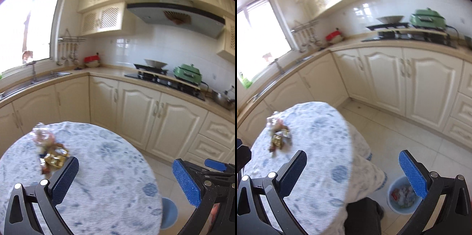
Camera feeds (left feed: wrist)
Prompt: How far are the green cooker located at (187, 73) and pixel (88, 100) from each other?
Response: 108 centimeters

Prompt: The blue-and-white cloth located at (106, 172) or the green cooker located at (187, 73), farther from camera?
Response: The green cooker

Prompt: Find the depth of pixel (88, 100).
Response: 132 centimeters

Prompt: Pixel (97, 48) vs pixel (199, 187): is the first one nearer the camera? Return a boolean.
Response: False

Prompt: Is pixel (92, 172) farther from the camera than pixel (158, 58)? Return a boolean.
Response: False

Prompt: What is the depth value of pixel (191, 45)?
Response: 93 centimeters

